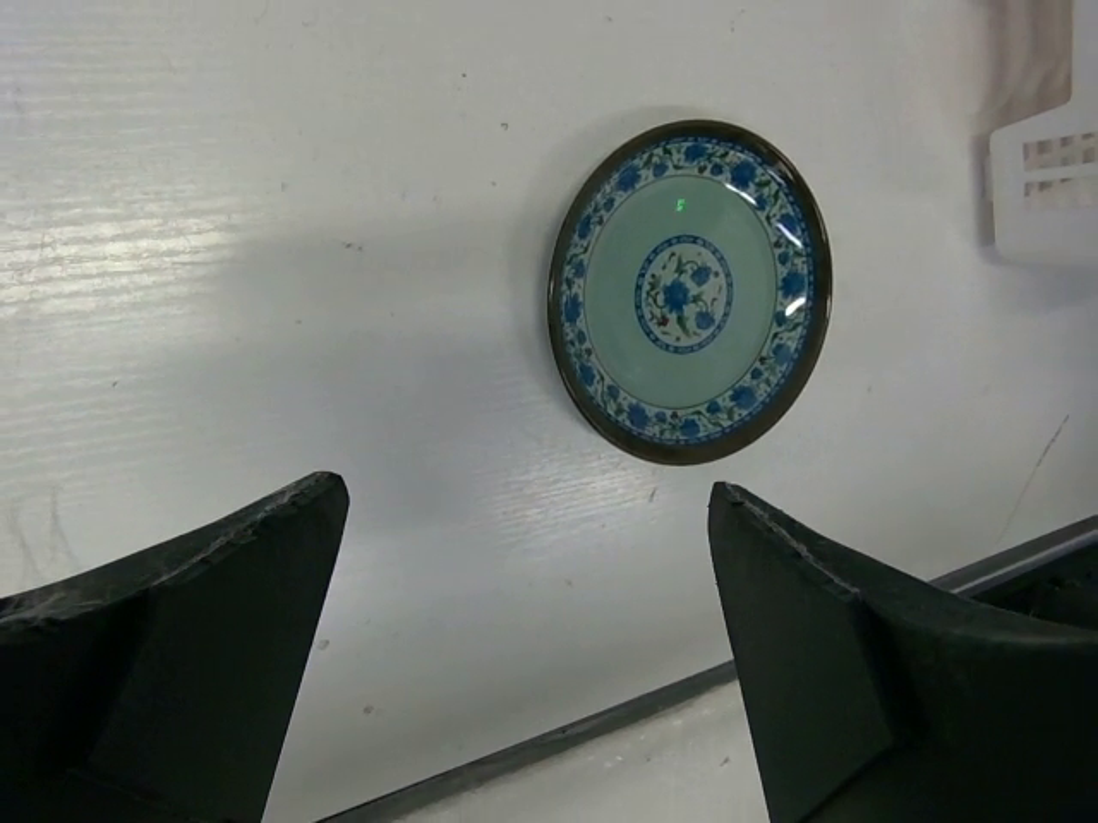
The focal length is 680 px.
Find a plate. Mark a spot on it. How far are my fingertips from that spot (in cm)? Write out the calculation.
Where the fingertips would meet: pixel (521, 493), depth ≈ 14.9 cm
Plate: pixel (692, 273), depth ≈ 30.8 cm
Forward = object depth - fingertip depth = 30.8 - 14.9 = 15.9 cm
Right of the fingertips ≈ 7.1 cm
Down from the fingertips ≈ -8.3 cm
Total distance = sqrt(forward^2 + right^2 + down^2) = sqrt(15.9^2 + 7.1^2 + (-8.3)^2) = 19.3 cm
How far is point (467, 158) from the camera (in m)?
0.260
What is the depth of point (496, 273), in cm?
27.4
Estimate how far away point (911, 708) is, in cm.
6.6
